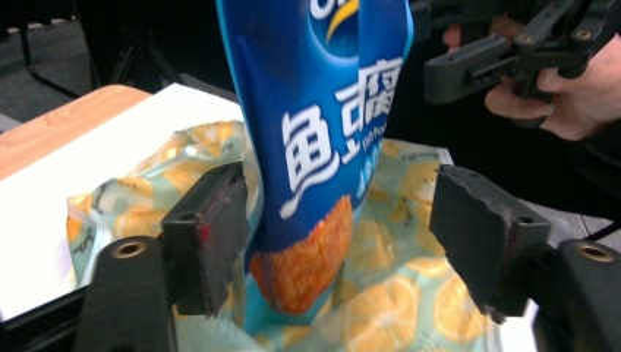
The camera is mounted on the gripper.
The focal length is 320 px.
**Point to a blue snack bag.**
x=322, y=132

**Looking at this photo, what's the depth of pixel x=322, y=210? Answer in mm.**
Somewhere near 152 mm.

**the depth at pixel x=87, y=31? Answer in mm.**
Around 1114 mm.

